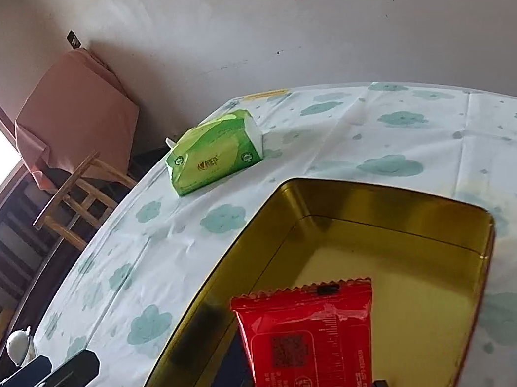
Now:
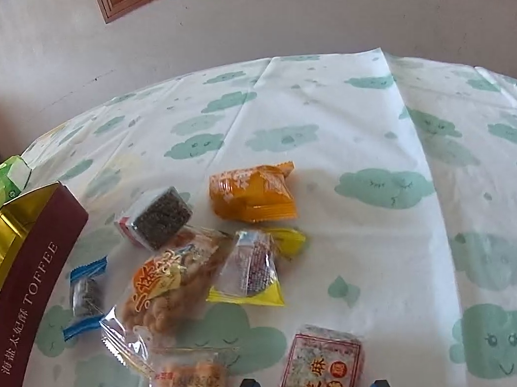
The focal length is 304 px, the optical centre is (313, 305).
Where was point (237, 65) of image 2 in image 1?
out of view
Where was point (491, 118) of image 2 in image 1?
out of view
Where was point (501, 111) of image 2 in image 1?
out of view
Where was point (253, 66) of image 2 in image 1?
out of view
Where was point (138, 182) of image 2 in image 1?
out of view
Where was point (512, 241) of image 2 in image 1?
out of view
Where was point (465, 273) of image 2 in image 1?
out of view
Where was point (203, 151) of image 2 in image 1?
out of view
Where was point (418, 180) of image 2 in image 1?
out of view
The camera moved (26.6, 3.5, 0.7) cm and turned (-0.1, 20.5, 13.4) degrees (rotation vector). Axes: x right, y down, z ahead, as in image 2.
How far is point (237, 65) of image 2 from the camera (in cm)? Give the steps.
Same point in image 1: out of view, so can't triangulate
Depth by eye ≈ 37.8 cm
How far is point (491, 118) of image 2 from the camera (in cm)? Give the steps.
Same point in image 1: out of view, so can't triangulate
Depth by eye ≈ 25.3 cm
